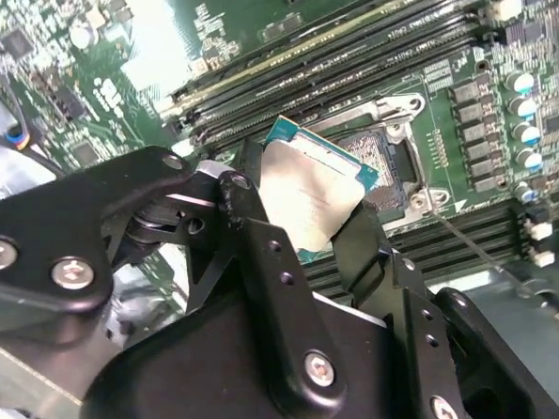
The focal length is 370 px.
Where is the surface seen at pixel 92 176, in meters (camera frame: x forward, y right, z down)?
(0.087, -0.044, -0.008)

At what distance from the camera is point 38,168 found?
22.5 cm

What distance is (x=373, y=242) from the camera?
0.438 feet

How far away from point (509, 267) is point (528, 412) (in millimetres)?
164

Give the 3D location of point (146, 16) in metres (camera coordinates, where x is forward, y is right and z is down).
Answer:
(0.165, -0.060, -0.087)

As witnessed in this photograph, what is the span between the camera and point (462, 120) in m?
0.17

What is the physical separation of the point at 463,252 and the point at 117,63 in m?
0.21

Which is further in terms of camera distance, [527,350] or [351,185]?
[527,350]

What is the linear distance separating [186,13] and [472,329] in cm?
16.5

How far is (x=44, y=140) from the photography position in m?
0.20

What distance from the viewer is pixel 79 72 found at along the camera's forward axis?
180 millimetres

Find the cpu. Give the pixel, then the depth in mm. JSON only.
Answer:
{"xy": [311, 193], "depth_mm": 148}

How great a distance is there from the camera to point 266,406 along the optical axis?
0.06 meters

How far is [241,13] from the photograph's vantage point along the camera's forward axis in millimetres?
162

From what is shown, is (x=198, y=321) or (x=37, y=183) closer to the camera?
(x=198, y=321)

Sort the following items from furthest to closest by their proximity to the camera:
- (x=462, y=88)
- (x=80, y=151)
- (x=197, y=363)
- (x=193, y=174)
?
(x=80, y=151) > (x=462, y=88) > (x=193, y=174) > (x=197, y=363)

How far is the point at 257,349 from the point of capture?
0.228 ft

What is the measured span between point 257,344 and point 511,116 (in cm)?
17.5
